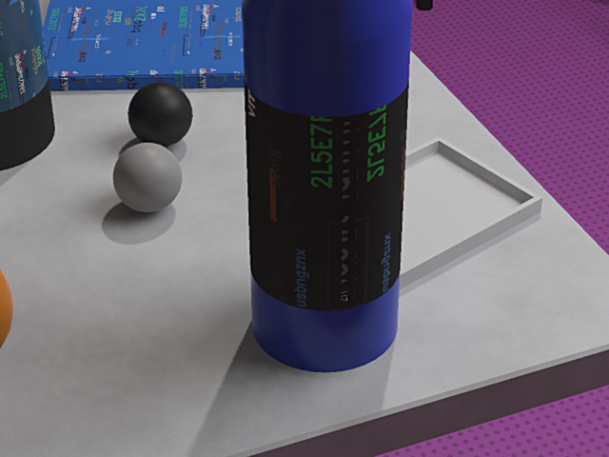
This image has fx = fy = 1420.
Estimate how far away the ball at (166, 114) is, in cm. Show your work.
True span ≈ 3.9 cm
Edges: (128, 107), (192, 119)
Span in the image = √((192 - 128)² + (119 - 107)²) = 65 px
Depth = focal length × true span / span in the image = 1420 × 3.9 / 65 = 85.2 cm
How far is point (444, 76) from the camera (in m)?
2.18
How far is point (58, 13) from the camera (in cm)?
99.4
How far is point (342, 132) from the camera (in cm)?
62.5
